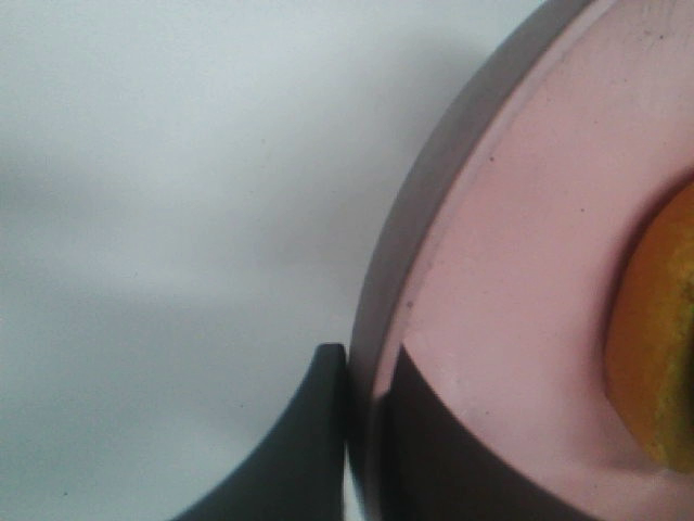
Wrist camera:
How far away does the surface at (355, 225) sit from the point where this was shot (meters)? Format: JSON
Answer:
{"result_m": 0.235}
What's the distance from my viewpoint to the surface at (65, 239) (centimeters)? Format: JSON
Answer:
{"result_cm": 17.8}
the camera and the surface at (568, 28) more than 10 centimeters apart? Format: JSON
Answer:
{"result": false}
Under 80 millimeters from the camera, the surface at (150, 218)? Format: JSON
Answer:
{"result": false}
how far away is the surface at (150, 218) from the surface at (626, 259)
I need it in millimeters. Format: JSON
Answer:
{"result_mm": 150}
